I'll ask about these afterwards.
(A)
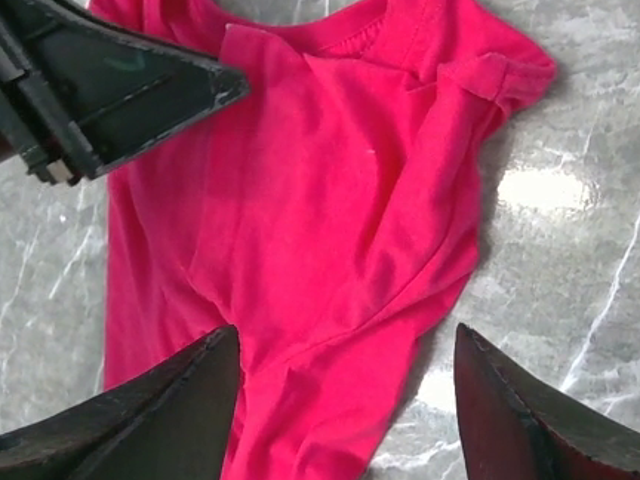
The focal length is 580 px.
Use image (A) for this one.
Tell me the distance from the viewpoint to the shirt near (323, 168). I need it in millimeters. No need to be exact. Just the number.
287

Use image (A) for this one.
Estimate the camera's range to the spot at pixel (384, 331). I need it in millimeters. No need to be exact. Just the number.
274

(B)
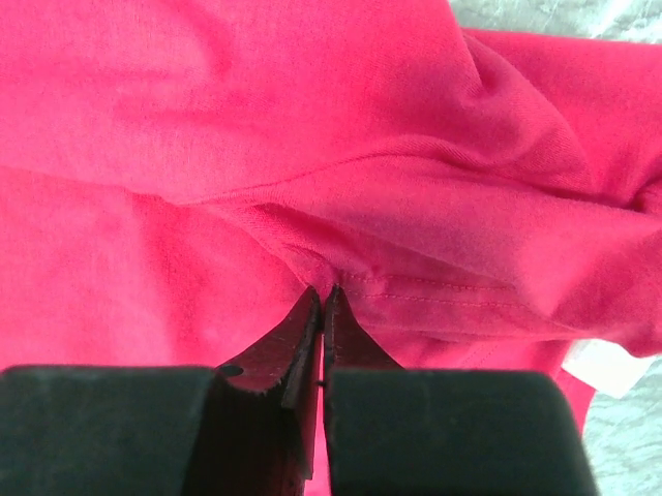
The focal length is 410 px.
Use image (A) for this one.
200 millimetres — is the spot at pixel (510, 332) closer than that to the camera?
No

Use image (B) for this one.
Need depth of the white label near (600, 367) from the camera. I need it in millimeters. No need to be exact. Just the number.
170

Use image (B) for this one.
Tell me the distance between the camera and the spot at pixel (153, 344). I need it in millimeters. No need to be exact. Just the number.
148

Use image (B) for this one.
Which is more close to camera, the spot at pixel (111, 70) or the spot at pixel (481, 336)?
spot at pixel (111, 70)

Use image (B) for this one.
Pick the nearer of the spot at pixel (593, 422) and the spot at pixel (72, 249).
spot at pixel (72, 249)

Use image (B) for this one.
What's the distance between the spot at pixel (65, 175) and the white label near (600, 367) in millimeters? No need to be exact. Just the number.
208

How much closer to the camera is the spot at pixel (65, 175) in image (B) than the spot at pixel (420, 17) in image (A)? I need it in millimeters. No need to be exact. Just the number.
147

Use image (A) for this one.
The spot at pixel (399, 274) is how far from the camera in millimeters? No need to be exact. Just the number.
262

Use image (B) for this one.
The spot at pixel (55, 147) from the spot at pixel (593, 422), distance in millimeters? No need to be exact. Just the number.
267

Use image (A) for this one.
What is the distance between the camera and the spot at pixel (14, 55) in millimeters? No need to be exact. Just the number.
244

